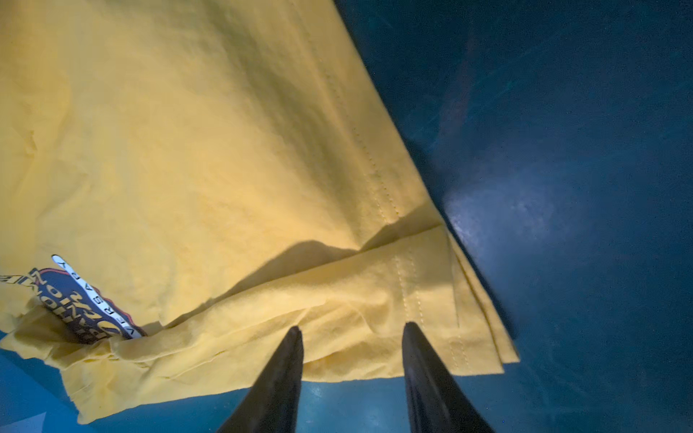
Q: Is the surface at column 510, row 310 nearer to the point the photo was taken from than the surface at column 588, row 139? True or false?
A: False
Q: Depth order question: does the surface at column 506, row 51 come after the surface at column 445, row 351 going away from the camera? True or false?
A: False
Q: Camera distance of the surface at column 80, row 36? I need it in centimetres. Leave out the unit.
A: 11.8
Q: how far is it the surface at column 80, row 36 to the surface at column 510, row 310
I need it in centimetres. Leave out the unit.
A: 25.1
Q: please estimate depth for the surface at column 446, row 58
I need it in centimetres. Leave out the unit.
A: 8.9
Q: I'd like the distance from the camera to the surface at column 487, row 327. I need it in centimetres. Leave out the unit.
A: 13.1
